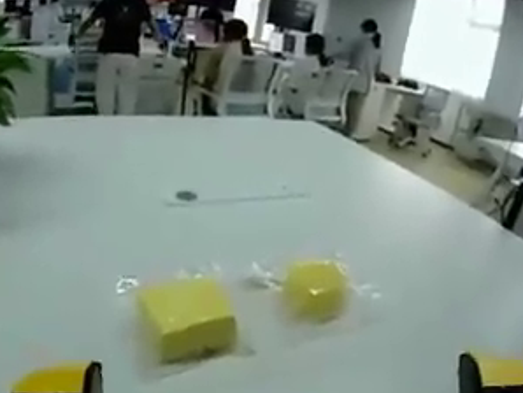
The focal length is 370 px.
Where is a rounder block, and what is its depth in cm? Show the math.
Pixel: (316, 288)
Opposite edges: (281, 291), (350, 291)
Apparent size = 350 - 281 = 69 px
Actual size ~ 8.5 cm
Distance from the camera = focal length * actual size / apparent size = 370 * 8.5 / 69 = 45.6 cm
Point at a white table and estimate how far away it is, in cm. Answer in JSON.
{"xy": [62, 227], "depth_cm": 49.7}
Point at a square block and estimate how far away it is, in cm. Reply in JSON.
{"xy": [186, 316], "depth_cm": 34.3}
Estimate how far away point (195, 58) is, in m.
3.402
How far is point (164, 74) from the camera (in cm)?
305.4
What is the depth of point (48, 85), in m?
2.643
